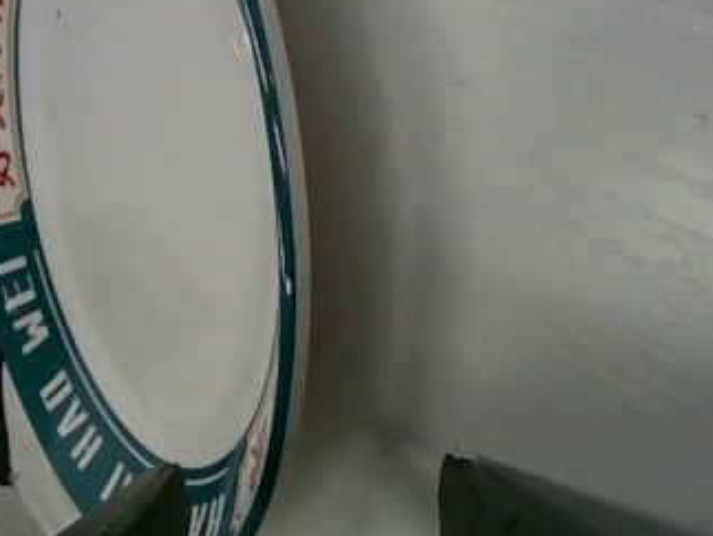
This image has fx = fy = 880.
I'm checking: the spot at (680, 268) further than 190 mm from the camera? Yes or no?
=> No.
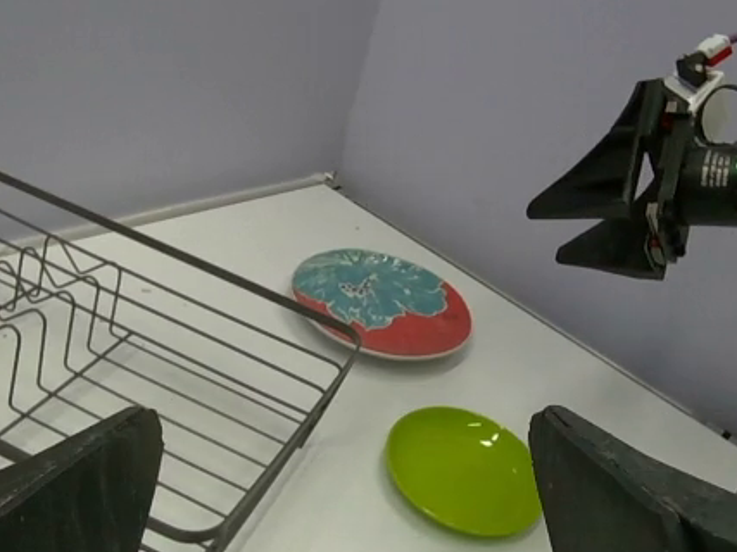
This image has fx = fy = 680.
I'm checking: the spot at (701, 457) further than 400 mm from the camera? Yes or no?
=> Yes.
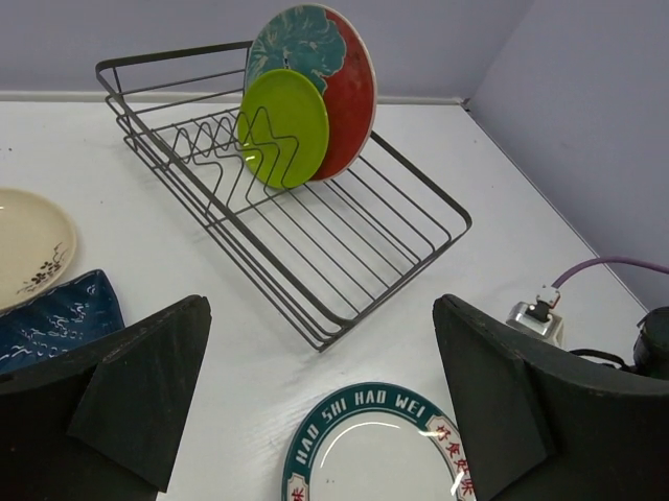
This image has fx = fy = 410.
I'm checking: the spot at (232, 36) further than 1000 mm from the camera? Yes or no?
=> No.
